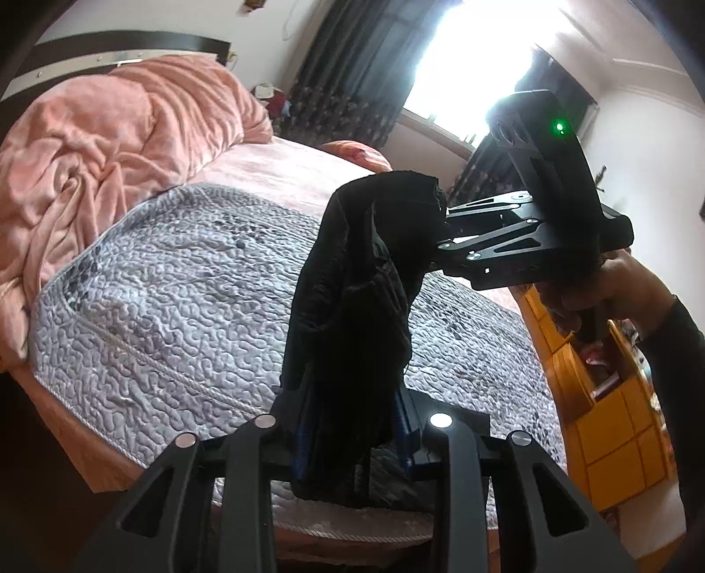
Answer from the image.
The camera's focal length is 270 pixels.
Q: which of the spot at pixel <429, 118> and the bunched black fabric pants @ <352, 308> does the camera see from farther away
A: the spot at pixel <429, 118>
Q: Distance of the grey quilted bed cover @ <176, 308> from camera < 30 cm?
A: no
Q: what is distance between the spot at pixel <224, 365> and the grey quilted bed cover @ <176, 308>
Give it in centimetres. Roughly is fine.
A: roughly 14 cm
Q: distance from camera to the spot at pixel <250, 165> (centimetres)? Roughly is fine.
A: roughly 95 cm
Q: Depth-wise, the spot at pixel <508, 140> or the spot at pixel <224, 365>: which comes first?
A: the spot at pixel <508, 140>
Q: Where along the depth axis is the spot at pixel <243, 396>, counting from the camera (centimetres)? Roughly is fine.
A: roughly 38 cm
